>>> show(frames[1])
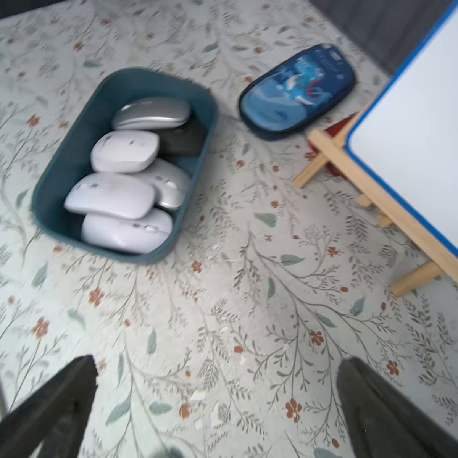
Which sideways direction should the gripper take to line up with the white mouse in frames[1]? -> Left.
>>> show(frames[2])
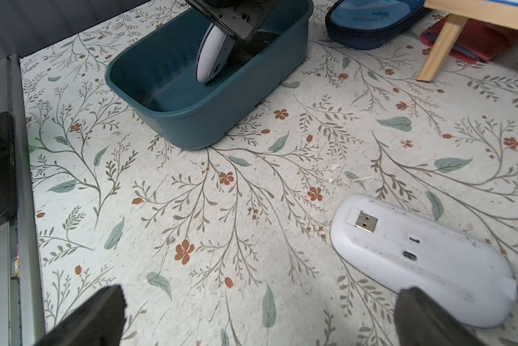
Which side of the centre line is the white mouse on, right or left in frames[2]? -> Right.
